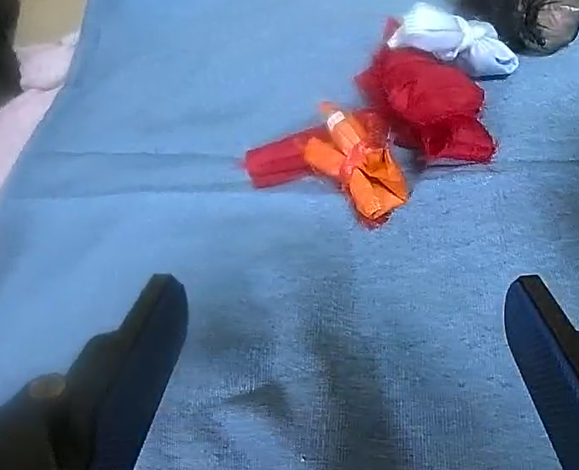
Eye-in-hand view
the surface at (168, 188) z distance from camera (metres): 0.343
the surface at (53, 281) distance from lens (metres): 0.328
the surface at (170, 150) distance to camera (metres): 0.370
